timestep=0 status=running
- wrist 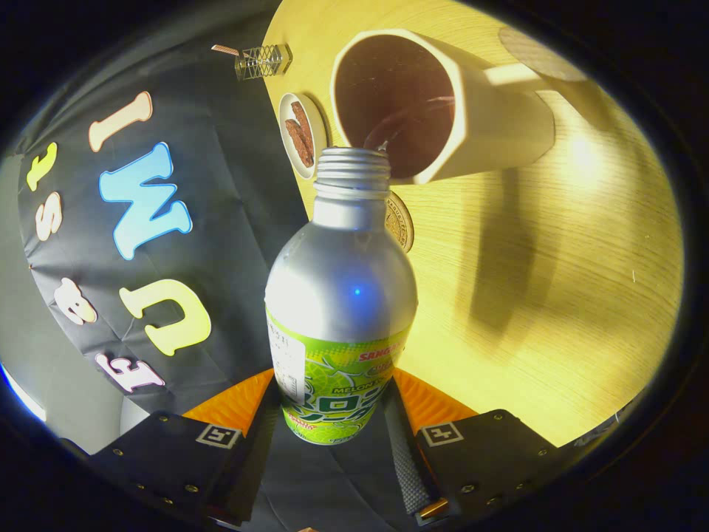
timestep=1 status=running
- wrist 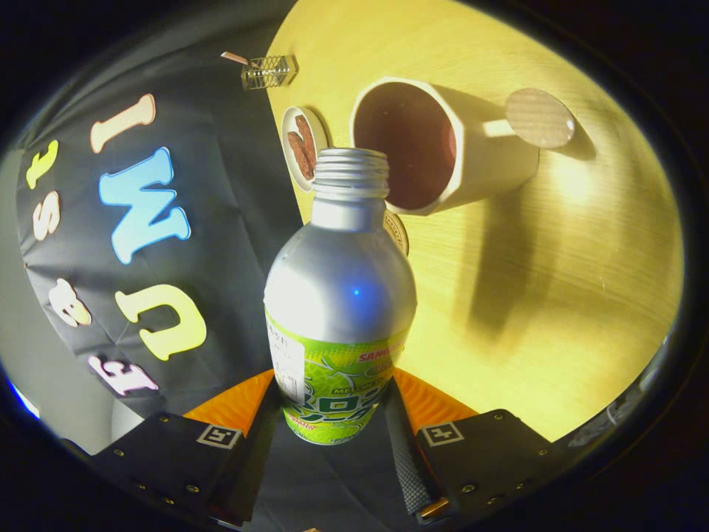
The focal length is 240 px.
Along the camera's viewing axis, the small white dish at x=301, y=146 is 440 millimeters out.
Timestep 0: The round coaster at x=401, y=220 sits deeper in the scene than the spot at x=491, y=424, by 224 millimeters.
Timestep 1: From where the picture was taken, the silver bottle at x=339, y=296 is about 76 millimeters away.
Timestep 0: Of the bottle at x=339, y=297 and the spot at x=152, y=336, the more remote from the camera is the spot at x=152, y=336.
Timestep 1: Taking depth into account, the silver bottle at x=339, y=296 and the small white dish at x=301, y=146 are 481 millimeters apart.
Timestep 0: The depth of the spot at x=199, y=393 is 731 millimeters.
